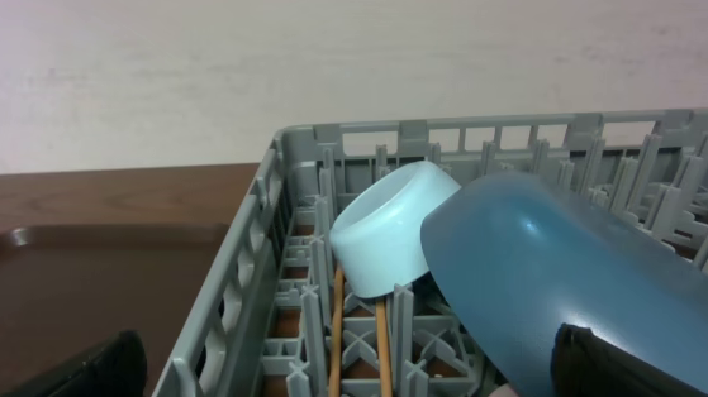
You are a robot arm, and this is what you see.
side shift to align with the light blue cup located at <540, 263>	right: 7cm
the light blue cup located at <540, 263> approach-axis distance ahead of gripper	6cm
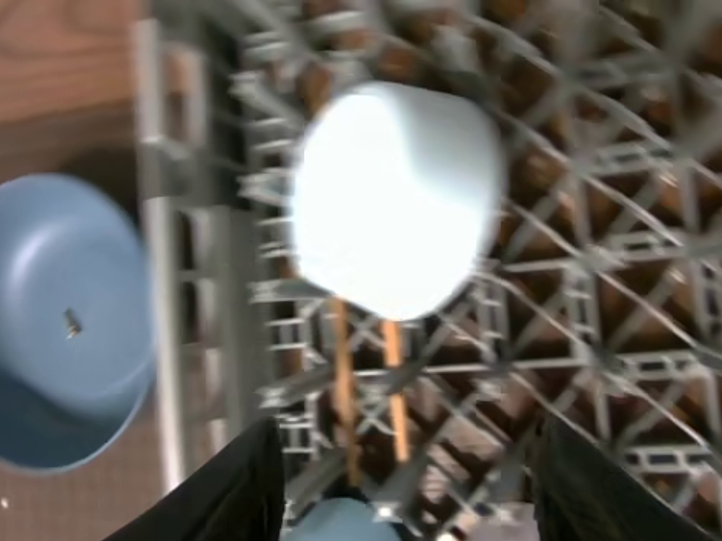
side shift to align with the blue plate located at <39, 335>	left: 29cm
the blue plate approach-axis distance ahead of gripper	26cm
